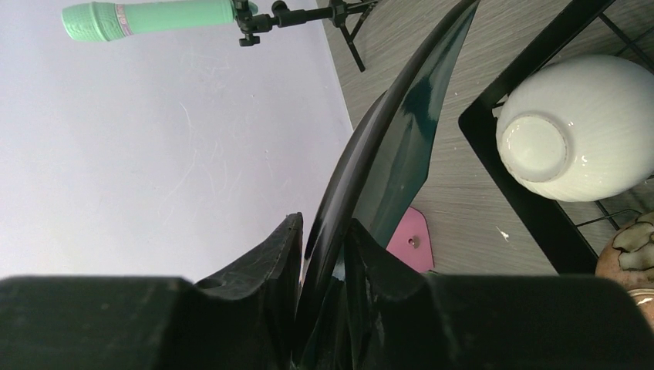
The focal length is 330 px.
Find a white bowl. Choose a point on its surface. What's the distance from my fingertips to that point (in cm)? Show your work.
Where the fingertips would meet: at (322, 223), depth ≈ 14.9 cm
White bowl: at (575, 135), depth ≈ 22.6 cm
Ahead = object depth - fingertip depth = 22.6 - 14.9 = 7.7 cm
Right of the fingertips ≈ 17.2 cm
Down from the fingertips ≈ -5.2 cm
Straight-line distance = sqrt(ahead^2 + right^2 + down^2) = sqrt(7.7^2 + 17.2^2 + (-5.2)^2) = 19.5 cm
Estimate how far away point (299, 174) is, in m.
0.734
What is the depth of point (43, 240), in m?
0.560
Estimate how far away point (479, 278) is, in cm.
3.4
